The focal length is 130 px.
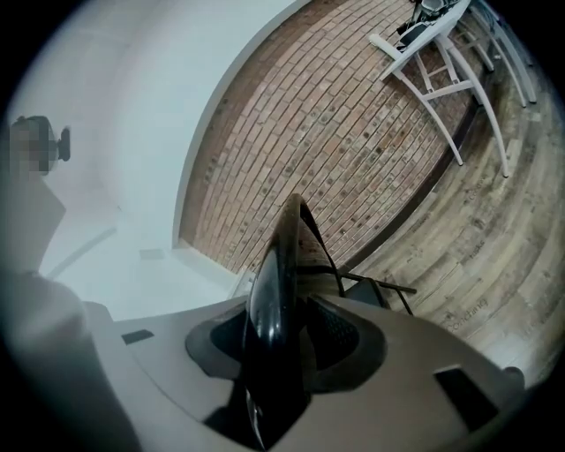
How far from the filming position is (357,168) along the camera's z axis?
65.6 centimetres

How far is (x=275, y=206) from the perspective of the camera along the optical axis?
0.83 metres

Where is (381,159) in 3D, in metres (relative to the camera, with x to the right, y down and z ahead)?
(0.542, -0.387, 0.608)

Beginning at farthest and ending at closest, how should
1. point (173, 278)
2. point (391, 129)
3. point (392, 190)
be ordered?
point (173, 278)
point (392, 190)
point (391, 129)

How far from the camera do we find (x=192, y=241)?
1090 mm

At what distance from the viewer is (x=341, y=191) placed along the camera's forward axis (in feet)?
2.40

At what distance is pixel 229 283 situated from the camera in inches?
43.68

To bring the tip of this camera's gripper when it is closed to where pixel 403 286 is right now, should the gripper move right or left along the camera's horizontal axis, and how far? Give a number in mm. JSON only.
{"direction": "right", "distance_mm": 621}

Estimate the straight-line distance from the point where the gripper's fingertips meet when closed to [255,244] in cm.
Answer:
91.2

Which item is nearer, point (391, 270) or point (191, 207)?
point (391, 270)

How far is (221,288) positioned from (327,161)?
1.26 metres

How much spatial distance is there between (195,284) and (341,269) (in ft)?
3.94

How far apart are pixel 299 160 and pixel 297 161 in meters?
0.01

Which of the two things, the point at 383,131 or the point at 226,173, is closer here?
the point at 383,131

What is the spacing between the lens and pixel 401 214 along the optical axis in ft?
2.33

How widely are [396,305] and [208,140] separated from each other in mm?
1421

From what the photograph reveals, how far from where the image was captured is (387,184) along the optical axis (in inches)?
26.08

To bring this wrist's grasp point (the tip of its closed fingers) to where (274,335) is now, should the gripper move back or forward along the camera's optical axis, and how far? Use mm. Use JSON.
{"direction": "back", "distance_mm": 39}

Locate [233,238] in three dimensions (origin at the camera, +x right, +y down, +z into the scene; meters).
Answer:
(-0.405, 0.085, 0.996)

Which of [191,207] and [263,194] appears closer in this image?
[263,194]

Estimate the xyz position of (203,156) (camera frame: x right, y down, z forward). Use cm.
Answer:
(-53.9, -46.8, 73.5)

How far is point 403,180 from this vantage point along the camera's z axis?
2.069 feet

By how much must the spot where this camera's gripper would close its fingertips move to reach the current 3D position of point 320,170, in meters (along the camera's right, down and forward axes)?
(0.203, -0.371, 0.589)

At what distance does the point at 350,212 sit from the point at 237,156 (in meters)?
0.77

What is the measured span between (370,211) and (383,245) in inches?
10.85

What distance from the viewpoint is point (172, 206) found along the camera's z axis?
769 millimetres

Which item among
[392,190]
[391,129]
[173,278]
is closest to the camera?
[391,129]
